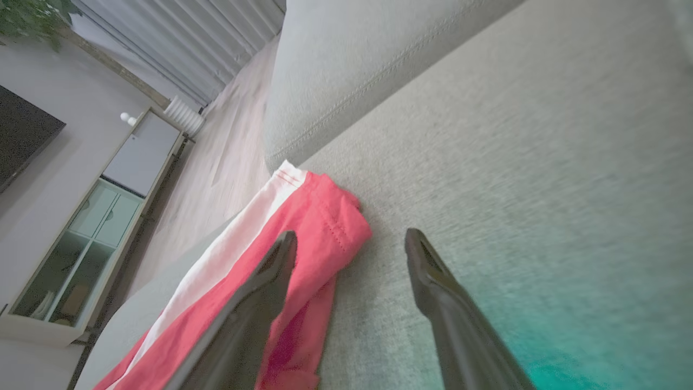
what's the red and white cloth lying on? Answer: the grey sofa
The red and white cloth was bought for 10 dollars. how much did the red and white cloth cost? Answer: 10 dollars
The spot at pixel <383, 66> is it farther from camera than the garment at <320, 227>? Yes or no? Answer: Yes
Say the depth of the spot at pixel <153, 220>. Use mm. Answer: 2149
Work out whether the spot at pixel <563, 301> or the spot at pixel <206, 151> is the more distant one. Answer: spot at pixel <206, 151>
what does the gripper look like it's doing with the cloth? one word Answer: grasping
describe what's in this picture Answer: A two-fingered gripper is over a grey sofa with a red and white cloth on it, with a cabinet, a wood-look floor and a grey curtain in the background.
